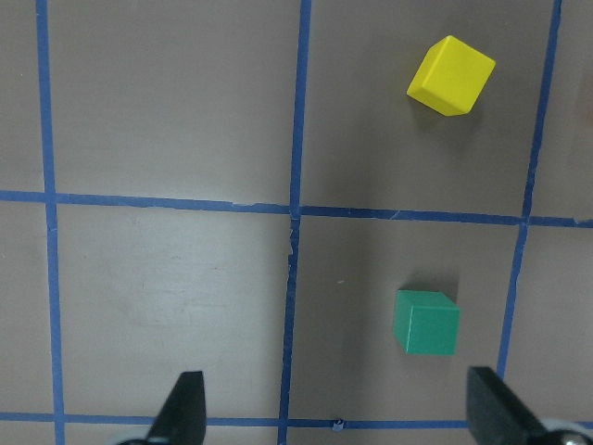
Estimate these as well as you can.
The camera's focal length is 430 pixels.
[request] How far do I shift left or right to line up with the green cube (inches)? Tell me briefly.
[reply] Approximately 4.3 inches right.
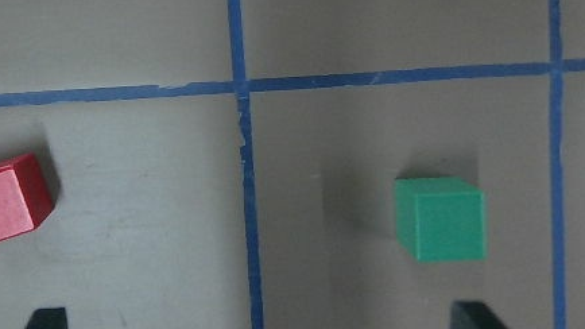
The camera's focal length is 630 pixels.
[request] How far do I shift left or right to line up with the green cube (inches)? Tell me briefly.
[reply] Approximately 5.9 inches right.
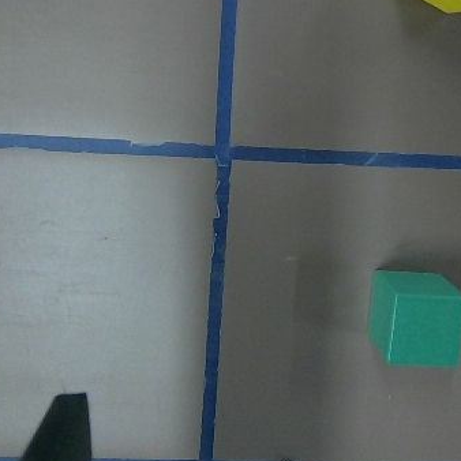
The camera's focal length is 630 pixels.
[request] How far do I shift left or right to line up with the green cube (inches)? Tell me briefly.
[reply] Approximately 4.3 inches right.
